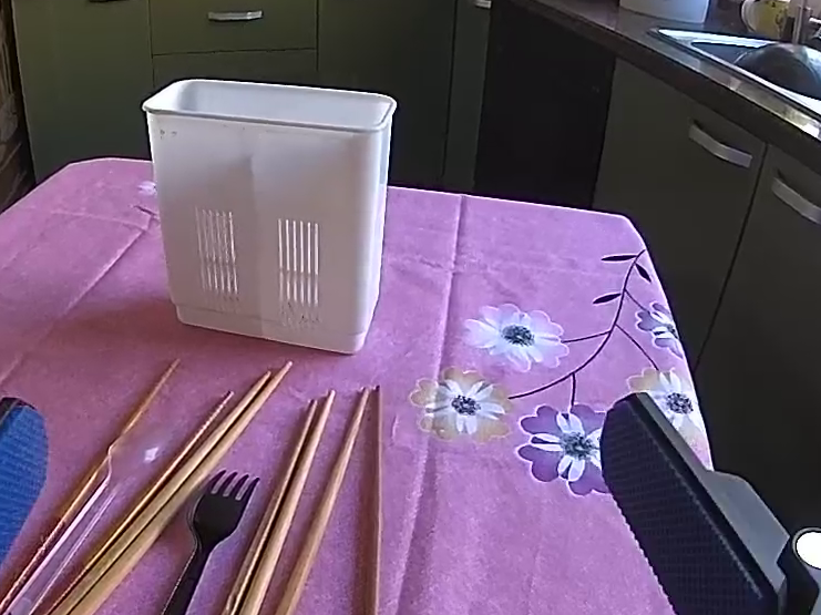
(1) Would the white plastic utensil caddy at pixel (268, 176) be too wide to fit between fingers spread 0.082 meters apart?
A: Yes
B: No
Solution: A: Yes
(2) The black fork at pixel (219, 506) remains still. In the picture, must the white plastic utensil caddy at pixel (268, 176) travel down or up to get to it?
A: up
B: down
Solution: B: down
